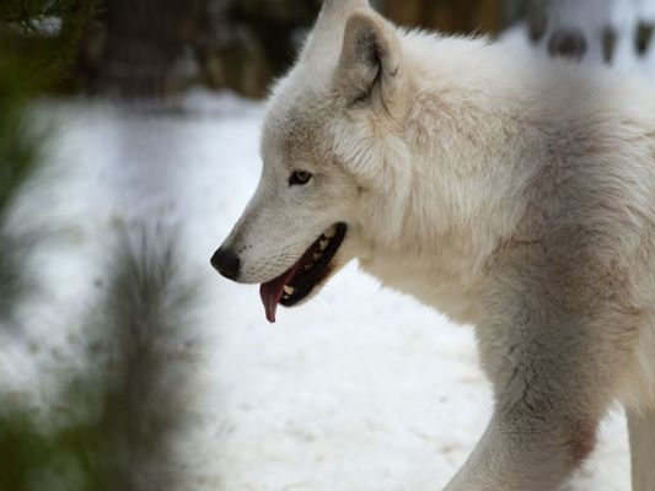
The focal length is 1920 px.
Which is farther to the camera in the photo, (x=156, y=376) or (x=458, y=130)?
(x=458, y=130)

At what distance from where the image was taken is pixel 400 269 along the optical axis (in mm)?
5889

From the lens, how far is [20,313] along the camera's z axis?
376cm

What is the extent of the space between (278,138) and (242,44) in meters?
14.9

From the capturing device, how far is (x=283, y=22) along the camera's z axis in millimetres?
21207

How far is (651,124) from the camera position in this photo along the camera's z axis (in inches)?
208

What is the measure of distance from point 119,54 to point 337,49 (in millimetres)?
3675

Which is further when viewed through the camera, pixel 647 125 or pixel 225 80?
pixel 225 80

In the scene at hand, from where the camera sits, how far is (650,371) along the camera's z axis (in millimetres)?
5186

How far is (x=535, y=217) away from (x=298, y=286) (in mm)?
972

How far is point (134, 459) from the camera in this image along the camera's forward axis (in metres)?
2.31

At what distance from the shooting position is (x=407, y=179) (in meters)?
5.58

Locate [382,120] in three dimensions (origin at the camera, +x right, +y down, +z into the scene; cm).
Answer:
(16, -36, 557)

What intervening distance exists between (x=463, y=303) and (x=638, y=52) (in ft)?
42.2

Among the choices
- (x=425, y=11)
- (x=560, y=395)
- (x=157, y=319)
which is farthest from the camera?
(x=425, y=11)

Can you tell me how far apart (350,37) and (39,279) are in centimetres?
130

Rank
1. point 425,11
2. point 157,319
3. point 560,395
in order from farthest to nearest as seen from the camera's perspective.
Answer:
point 425,11, point 560,395, point 157,319

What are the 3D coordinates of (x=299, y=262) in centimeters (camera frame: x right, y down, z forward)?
(-9, 5, 584)

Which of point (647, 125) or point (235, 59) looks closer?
point (647, 125)

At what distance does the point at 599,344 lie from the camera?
501cm

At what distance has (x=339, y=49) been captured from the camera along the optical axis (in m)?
5.92

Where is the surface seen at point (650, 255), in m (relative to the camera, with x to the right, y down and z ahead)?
(0.86, 0.03, 5.08)

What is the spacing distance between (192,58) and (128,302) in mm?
16642
